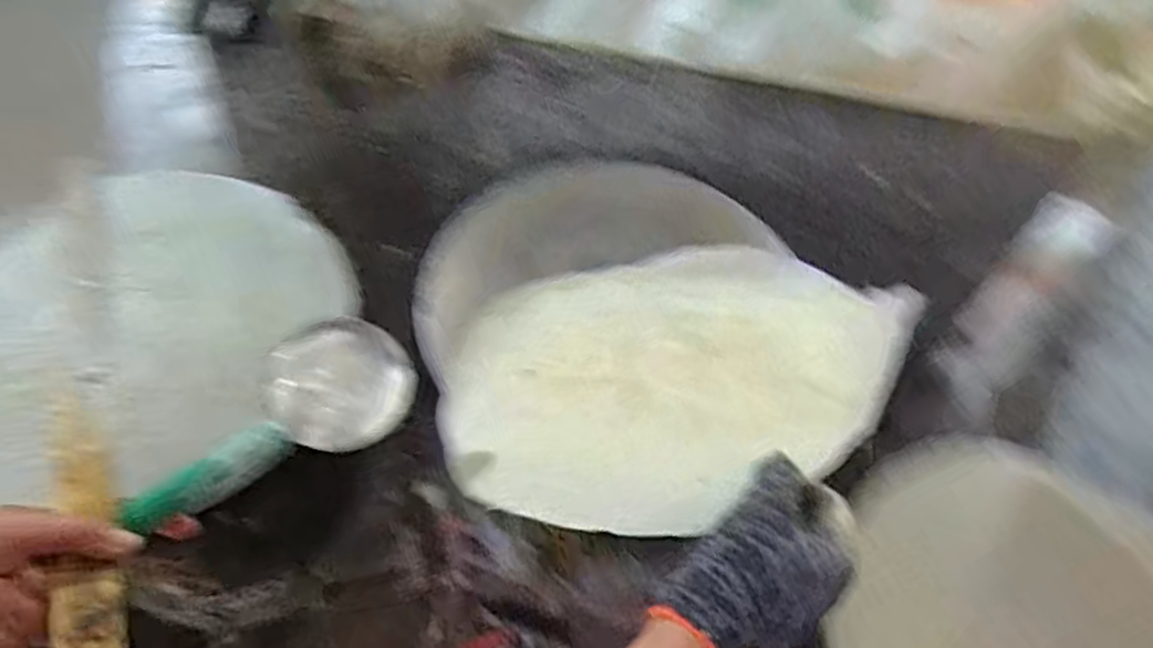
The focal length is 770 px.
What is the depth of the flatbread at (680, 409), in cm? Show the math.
Edge pixels: (451, 364), (881, 416)
True size ≈ 35.6 cm
Size in pixels = sqrt((881 - 451)^2 + (416 - 364)^2) = 433 px
Depth = focal length * true size / size in pixels = 770 * 35.6 / 433 = 63.3 cm
